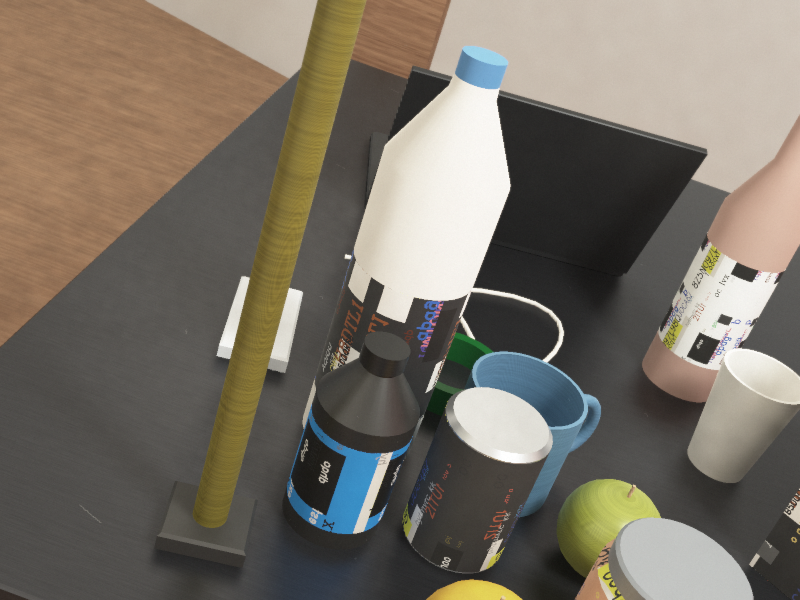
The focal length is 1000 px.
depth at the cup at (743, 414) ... 0.819 m
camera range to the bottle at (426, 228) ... 0.638 m
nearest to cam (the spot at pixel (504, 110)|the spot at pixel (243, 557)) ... the spot at pixel (243, 557)
